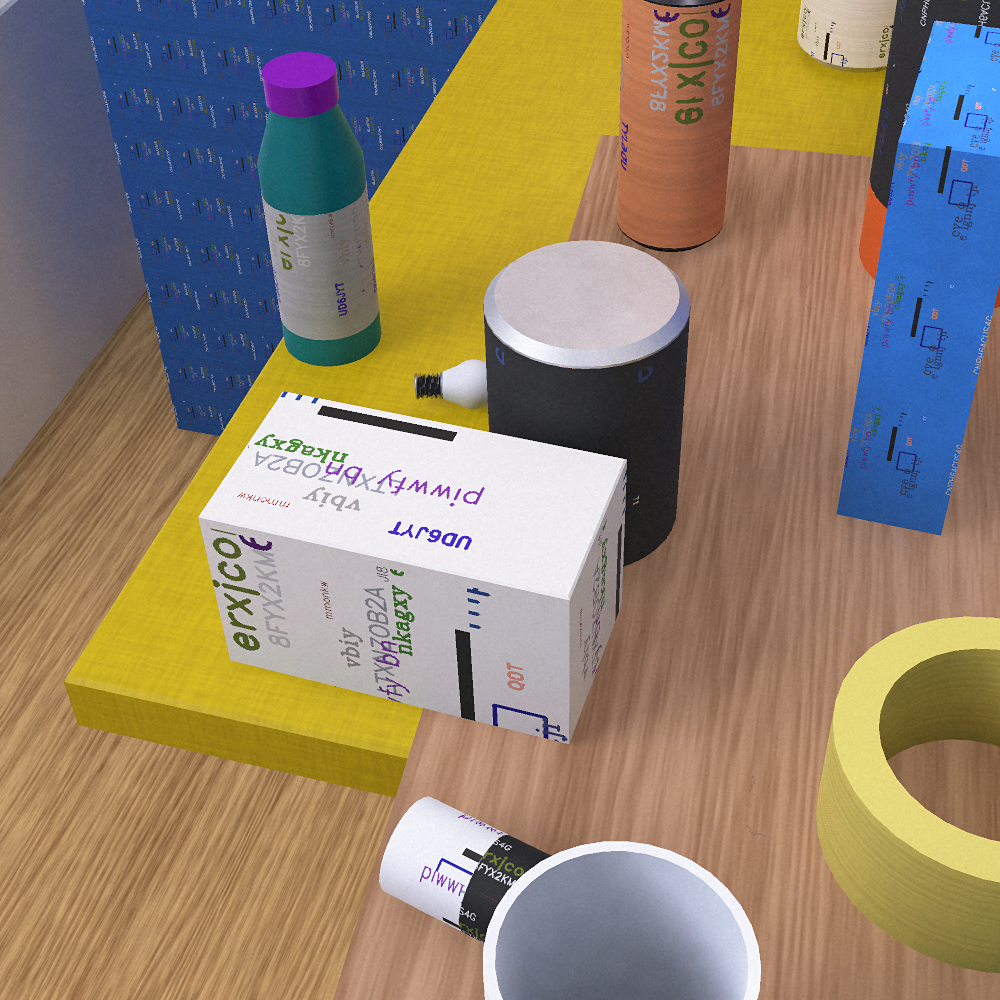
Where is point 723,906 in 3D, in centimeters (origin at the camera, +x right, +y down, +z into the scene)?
(5.7, 10.3, 39.6)

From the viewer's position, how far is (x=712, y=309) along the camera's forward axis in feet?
2.399

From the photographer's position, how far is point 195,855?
1.541 meters

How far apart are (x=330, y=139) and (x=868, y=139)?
0.335 m

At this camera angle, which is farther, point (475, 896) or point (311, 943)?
point (311, 943)

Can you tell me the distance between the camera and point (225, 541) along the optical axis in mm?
535

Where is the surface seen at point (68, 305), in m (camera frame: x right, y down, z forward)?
(-0.559, -0.252, 2.027)

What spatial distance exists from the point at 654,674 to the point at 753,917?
104 mm

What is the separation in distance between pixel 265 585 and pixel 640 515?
5.68 inches

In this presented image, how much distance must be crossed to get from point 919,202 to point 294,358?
0.304 m

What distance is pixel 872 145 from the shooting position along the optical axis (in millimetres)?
833

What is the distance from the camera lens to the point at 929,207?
1.720 ft

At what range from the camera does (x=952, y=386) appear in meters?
0.569

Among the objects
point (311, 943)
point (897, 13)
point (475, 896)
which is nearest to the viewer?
point (475, 896)

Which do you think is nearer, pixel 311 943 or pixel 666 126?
pixel 666 126

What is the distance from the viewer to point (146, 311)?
219.8 cm

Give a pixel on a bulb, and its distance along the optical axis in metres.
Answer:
(457, 385), 0.671 metres

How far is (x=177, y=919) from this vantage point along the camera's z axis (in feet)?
4.885
